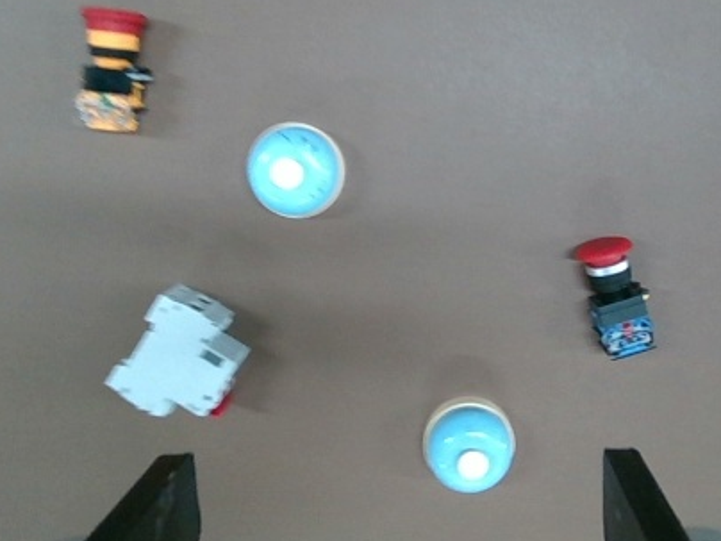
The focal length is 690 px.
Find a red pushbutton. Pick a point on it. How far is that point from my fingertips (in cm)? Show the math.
Where the fingertips would meet: at (399, 463), depth ≈ 16.4 cm
Red pushbutton: at (605, 252), depth ≈ 45.7 cm
Ahead = object depth - fingertip depth = 45.7 - 16.4 = 29.3 cm
Right of the fingertips ≈ 11.8 cm
Down from the fingertips ≈ -3.3 cm
Total distance = √(ahead² + right² + down²) = √(29.3² + 11.8² + (-3.3)²) = 31.8 cm
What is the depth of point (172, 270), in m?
0.48
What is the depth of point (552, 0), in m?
0.47
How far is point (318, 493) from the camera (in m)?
0.50
